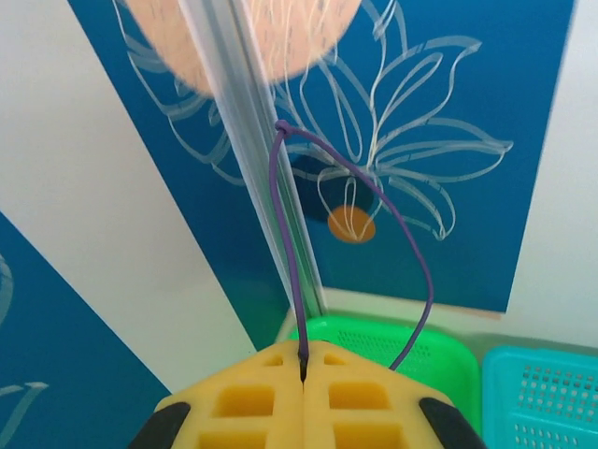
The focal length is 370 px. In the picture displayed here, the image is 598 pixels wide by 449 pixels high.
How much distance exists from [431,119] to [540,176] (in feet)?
0.372

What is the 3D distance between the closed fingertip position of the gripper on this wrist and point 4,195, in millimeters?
189

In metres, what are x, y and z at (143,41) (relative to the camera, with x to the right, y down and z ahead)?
(-0.113, -0.132, 0.264)

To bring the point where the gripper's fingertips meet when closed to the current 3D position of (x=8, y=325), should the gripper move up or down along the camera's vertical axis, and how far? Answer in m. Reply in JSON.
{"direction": "down", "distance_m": 0.019}

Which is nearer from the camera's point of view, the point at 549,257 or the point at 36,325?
the point at 36,325

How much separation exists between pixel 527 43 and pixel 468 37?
4.2cm

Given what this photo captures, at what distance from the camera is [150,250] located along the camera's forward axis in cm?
28.5

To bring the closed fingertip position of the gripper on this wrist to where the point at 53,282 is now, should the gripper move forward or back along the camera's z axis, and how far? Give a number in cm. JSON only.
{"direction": "forward", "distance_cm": 12.2}

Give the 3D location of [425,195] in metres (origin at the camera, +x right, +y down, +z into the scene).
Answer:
(0.135, -0.030, 0.392)

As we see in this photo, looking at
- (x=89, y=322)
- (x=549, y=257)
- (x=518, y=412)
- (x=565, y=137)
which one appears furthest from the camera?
(x=518, y=412)

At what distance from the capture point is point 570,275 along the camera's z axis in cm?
39.4

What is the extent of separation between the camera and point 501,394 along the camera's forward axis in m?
0.453

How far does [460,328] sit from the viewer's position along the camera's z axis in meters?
0.513

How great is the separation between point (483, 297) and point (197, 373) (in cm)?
35.0

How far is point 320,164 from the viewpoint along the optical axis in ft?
1.348

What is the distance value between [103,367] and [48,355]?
44mm

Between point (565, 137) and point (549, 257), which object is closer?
point (565, 137)

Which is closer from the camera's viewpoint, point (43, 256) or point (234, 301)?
point (43, 256)

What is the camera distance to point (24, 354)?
202 mm

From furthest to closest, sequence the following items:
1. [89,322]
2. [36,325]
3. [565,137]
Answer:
1. [565,137]
2. [89,322]
3. [36,325]

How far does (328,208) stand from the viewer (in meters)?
0.451

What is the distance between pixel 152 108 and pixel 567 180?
1.181 ft

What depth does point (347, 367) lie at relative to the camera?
77 millimetres

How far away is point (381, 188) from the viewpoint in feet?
1.328

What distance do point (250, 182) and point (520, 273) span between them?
323 mm

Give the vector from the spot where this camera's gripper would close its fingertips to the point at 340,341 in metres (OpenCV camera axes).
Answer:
(0.061, 0.144, 0.465)

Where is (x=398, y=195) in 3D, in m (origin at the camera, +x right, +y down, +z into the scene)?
(0.109, -0.031, 0.404)
